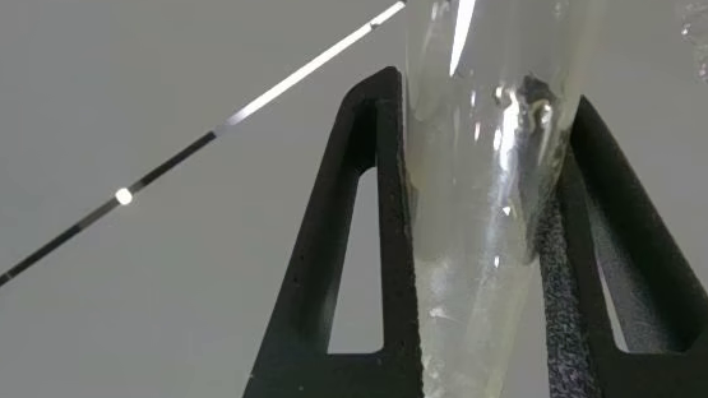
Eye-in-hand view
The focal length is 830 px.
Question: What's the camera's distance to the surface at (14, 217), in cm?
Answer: approx. 40.1 centimetres

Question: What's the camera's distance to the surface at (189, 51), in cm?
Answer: approx. 37.0 centimetres

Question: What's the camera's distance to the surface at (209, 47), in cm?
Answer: approx. 36.9 centimetres

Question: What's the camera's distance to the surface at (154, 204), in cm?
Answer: approx. 39.4 centimetres

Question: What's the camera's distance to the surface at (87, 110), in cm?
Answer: approx. 38.3 centimetres

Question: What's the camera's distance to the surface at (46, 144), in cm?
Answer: approx. 39.0 centimetres

